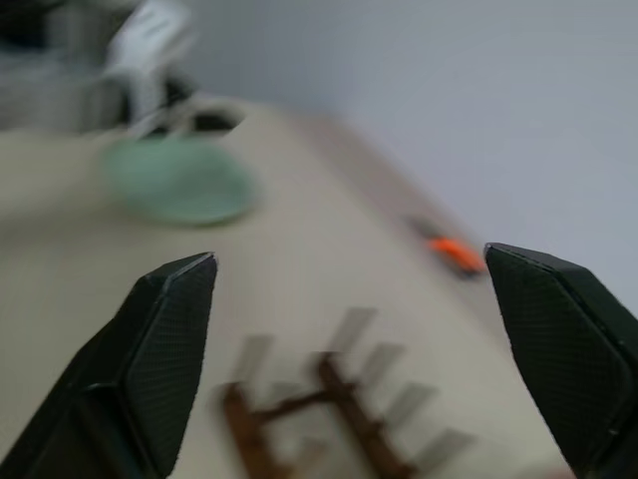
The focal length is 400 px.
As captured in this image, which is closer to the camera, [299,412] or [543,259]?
[543,259]

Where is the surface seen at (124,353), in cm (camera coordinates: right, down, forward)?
(-2.9, 1.8, 6.1)

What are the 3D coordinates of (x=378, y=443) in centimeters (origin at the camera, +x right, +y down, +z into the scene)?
(5.0, 16.0, 30.7)

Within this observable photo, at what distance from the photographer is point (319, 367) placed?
343mm

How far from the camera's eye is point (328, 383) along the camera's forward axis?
336mm

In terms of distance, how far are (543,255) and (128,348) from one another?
0.273 feet

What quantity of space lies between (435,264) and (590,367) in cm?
53.0

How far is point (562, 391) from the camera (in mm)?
73

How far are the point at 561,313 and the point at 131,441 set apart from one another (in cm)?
7.8

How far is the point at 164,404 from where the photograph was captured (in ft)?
0.23

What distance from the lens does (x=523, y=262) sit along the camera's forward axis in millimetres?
85

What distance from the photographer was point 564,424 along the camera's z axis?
0.239ft

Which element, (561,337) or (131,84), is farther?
(131,84)

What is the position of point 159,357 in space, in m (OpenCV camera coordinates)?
(-0.027, 0.020, 0.068)

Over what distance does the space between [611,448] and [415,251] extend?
21.04 inches

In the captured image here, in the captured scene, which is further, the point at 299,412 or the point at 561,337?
the point at 299,412

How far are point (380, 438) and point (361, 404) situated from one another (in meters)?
0.03

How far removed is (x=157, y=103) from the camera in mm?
303

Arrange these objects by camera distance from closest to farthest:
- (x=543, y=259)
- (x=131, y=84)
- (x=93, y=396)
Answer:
(x=93, y=396), (x=543, y=259), (x=131, y=84)

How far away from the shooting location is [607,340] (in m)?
0.06

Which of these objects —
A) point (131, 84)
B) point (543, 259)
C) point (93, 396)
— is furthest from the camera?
point (131, 84)

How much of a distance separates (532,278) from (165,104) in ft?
1.01

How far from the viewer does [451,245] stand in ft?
2.07
